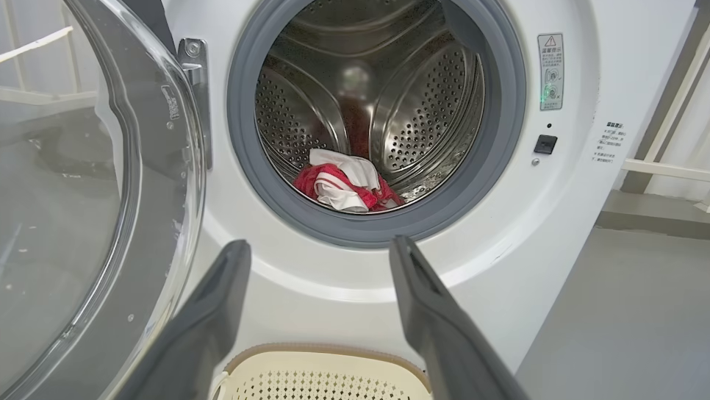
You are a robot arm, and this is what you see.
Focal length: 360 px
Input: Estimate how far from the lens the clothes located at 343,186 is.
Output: 0.507 m.
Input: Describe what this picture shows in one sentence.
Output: A two-fingered gripper is in front of an open white front-loading washing machine with red and white fabric in its metal drum and a cream perforated basket below.
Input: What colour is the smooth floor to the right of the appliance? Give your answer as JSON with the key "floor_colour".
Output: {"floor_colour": "grey"}
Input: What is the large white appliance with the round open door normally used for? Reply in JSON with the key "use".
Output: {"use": "washing clothes"}
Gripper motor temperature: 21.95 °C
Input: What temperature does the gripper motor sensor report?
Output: The gripper motor sensor reports 21.95 °C.
